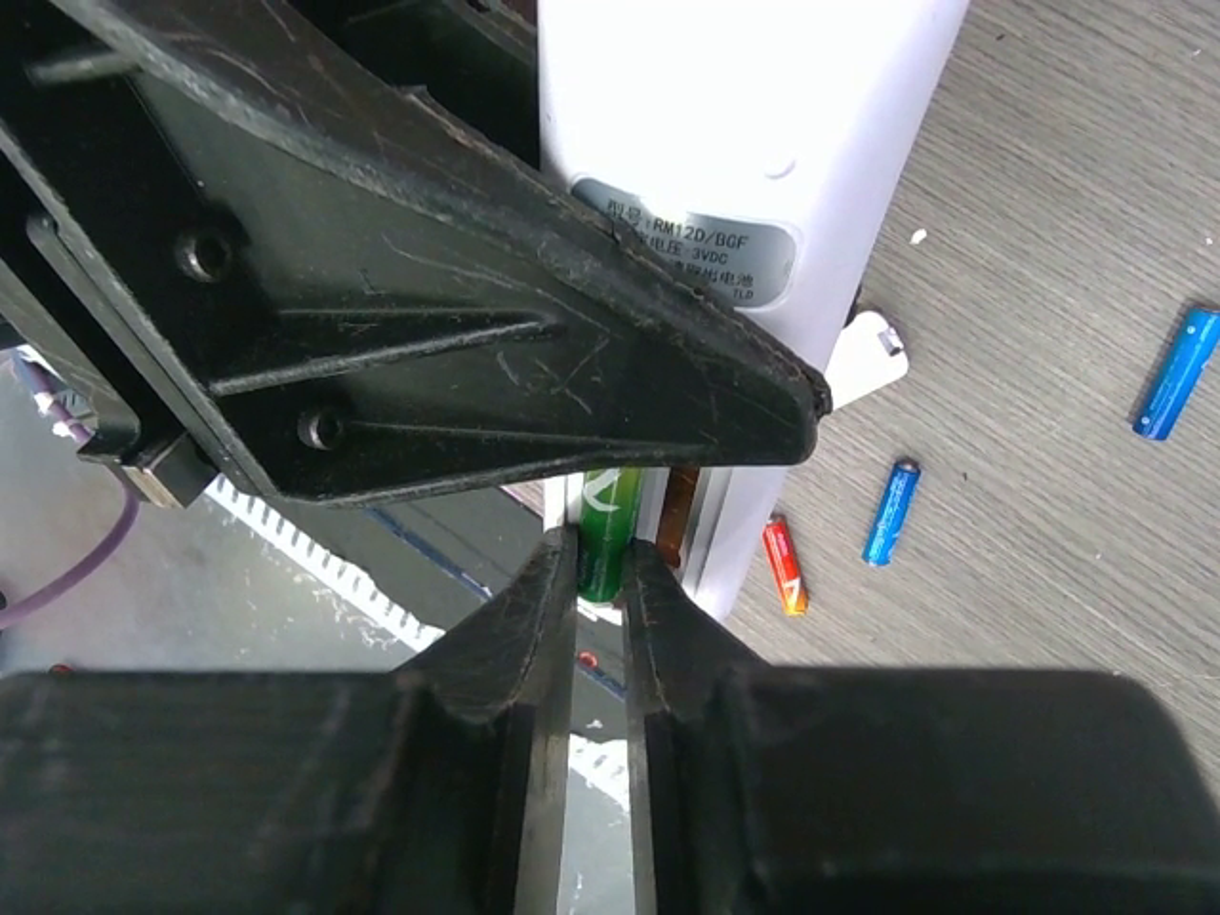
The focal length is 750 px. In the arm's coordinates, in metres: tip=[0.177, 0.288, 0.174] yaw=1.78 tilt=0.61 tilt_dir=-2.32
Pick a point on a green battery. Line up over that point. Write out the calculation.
Green battery: at (612, 490)
Going straight down, the gripper lands at: (598, 546)
Gap right in the picture ≈ 0.009 m
Gap up in the picture ≈ 0.020 m
Picture right, in the arm's axes = (cos(yaw), sin(yaw)) = (cos(1.78), sin(1.78)) = (-0.208, 0.978)
Picture up, in the arm's axes = (-sin(yaw), cos(yaw)) = (-0.978, -0.208)
Move = gap right * picture right + gap up * picture up = 0.009 * (-0.208, 0.978) + 0.020 * (-0.978, -0.208) = (-0.021, 0.005) m
New position = tip + move = (0.177, 0.288) + (-0.021, 0.005) = (0.156, 0.293) m
Length of the move = sqrt((-0.021)^2 + 0.005^2) = 0.022 m
Lined up to begin with (within 0.02 m)? 0.022 >= 0.02, so no
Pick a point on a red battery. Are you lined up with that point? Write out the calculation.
Red battery: at (782, 553)
Going straight down, the gripper lands at: (598, 546)
Gap right in the picture ≈ 0.017 m
Gap up in the picture ≈ -0.078 m
Picture right, in the arm's axes = (cos(yaw), sin(yaw)) = (cos(1.78), sin(1.78)) = (-0.208, 0.978)
Picture up, in the arm's axes = (-sin(yaw), cos(yaw)) = (-0.978, -0.208)
Move = gap right * picture right + gap up * picture up = 0.017 * (-0.208, 0.978) + (-0.078) * (-0.978, -0.208) = (0.073, 0.033) m
New position = tip + move = (0.177, 0.288) + (0.073, 0.033) = (0.250, 0.321) m
Length of the move = sqrt(0.073^2 + 0.033^2) = 0.080 m
Lined up (within 0.02 m)? 0.080 >= 0.02, so no
